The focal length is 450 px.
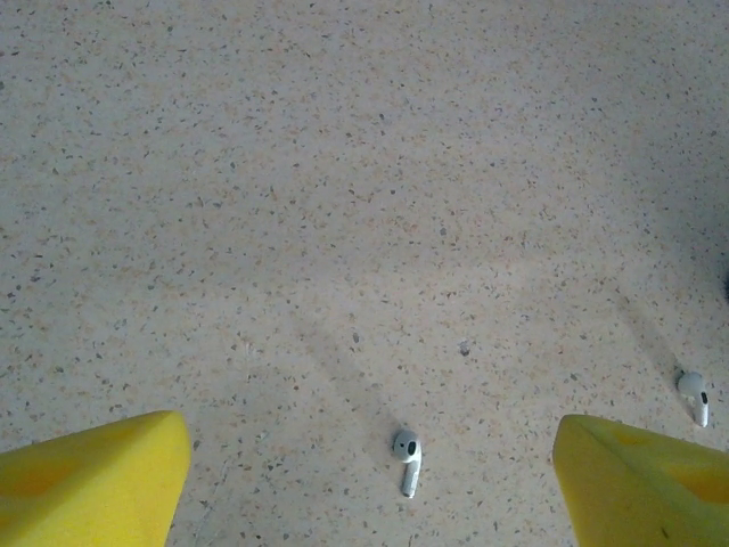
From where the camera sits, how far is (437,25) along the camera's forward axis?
314 mm

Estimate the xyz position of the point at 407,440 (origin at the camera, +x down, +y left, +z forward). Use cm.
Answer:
(8.6, -2.2, 22.6)

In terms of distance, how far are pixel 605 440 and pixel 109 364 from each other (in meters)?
0.21

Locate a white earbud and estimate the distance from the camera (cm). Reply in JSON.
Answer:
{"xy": [407, 457], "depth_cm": 22.3}

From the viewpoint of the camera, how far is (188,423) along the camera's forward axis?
0.21 metres

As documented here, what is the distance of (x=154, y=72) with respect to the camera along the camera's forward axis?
257mm

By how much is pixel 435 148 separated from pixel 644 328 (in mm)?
180

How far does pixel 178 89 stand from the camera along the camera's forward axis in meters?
0.26

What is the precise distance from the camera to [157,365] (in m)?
0.22

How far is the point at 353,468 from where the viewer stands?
22.7cm

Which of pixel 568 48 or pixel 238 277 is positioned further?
pixel 568 48

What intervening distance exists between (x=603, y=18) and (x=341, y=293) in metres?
0.32

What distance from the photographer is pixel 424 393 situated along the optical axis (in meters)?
0.24

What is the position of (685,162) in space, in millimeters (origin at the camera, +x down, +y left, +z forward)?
(-84, -244, 334)

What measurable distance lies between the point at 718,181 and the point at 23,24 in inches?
18.78

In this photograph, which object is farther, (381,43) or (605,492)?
(381,43)

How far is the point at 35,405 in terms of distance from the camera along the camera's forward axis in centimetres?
20.3

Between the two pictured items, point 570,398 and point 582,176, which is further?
point 582,176
